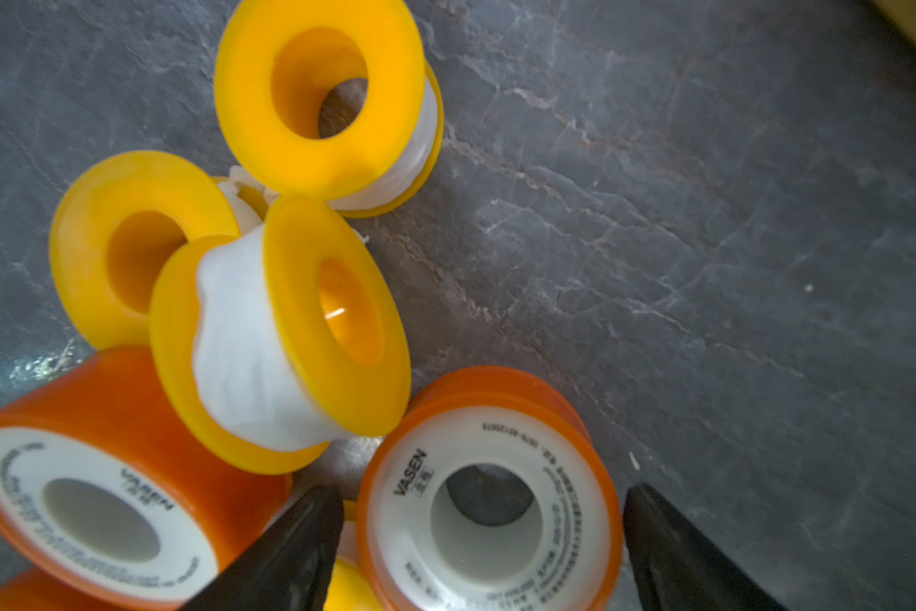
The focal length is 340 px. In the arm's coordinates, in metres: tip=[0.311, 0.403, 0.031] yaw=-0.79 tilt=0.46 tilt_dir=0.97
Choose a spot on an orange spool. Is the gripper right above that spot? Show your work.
Orange spool: at (575, 505)
Spot straight below the gripper: (489, 467)
Offset right in the image ≈ 0.024 m
Offset up in the image ≈ 0.002 m
Image right, in the arm's axes = (cos(yaw), sin(yaw)) = (cos(-0.79), sin(-0.79)) = (0.704, -0.710)
Image up, in the arm's axes = (-sin(yaw), cos(yaw)) = (0.710, 0.704)
Move = offset right * image right + offset up * image up = 0.024 * (0.704, -0.710) + 0.002 * (0.710, 0.704) = (0.018, -0.016) m
New position = tip + move = (0.311, 0.403) + (0.018, -0.016) = (0.329, 0.387) m
Length of the move = sqrt(0.018^2 + (-0.016)^2) = 0.024 m
Lined up (within 0.02 m)? 0.024 >= 0.02, so no
